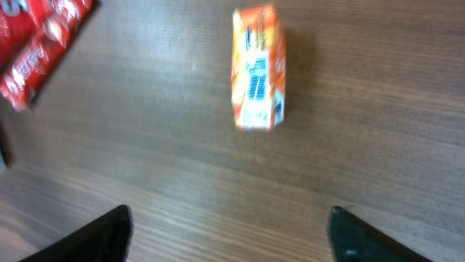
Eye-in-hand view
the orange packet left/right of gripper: Right
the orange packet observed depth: 14.1 cm
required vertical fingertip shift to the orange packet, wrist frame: Up: 6.0 cm
